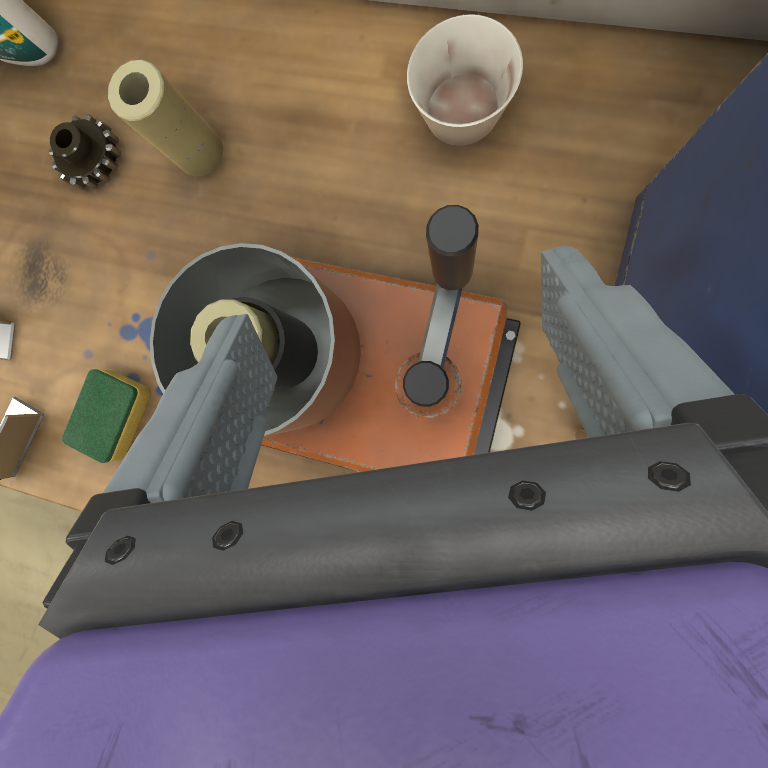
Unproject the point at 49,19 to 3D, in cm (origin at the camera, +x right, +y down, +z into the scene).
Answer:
(-42.9, -46.8, 57.8)

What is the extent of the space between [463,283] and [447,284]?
0.034 feet

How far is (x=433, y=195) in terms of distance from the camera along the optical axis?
49.6 cm

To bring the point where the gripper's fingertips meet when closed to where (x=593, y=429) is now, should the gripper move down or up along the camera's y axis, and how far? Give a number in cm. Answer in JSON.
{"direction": "down", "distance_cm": 3.2}

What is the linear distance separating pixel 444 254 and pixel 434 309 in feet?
0.231

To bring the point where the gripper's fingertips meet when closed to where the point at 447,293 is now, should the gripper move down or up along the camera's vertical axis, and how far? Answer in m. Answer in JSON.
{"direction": "up", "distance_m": 0.033}

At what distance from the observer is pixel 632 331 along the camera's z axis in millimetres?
96

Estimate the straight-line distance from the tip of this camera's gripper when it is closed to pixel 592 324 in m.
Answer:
0.066

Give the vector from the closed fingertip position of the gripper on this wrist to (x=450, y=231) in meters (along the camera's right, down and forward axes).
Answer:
(0.026, -0.047, 0.052)

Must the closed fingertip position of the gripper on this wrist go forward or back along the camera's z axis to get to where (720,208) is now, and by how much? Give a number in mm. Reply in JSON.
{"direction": "forward", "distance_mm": 127}

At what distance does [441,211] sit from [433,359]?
9.4 cm

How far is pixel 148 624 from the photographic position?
0.198ft

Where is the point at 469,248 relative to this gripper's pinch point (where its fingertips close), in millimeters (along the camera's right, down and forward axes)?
(35, -40, 52)

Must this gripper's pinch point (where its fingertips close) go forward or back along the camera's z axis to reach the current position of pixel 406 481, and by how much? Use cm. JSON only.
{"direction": "back", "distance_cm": 8.5}

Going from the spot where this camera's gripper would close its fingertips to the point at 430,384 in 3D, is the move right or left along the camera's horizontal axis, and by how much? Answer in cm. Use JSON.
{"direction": "right", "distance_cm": 2.4}

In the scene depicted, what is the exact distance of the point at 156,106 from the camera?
42.5cm

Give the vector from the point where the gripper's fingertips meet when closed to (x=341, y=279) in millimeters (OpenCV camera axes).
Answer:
(-47, -85, 306)

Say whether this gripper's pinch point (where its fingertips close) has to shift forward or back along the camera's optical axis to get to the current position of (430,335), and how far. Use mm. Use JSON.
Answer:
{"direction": "forward", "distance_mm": 122}

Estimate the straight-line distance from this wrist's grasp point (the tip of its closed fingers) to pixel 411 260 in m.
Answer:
0.365

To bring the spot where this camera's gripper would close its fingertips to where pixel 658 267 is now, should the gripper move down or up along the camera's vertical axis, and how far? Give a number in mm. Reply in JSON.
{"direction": "up", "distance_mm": 71}
